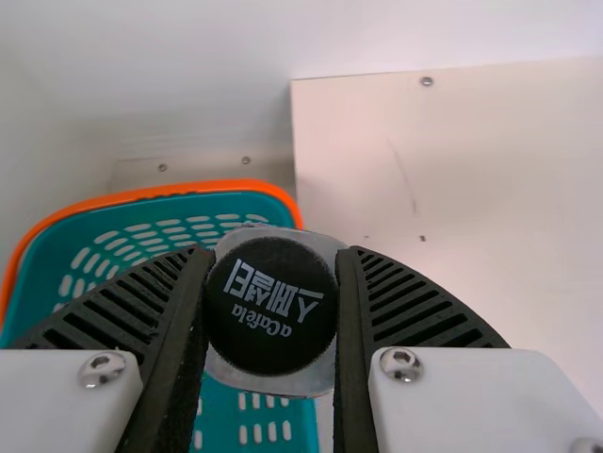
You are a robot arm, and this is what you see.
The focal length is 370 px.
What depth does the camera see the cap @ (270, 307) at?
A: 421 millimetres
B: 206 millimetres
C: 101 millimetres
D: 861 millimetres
C
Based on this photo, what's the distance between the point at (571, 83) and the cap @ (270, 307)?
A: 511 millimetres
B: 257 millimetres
A
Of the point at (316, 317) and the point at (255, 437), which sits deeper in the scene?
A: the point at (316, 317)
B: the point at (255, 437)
B
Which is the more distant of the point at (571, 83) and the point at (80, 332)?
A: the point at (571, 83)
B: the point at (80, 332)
A
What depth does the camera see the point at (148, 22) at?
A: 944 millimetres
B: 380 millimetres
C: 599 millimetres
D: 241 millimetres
B
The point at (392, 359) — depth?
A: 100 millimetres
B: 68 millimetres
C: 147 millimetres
B
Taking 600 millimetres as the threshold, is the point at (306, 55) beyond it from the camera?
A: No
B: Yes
A
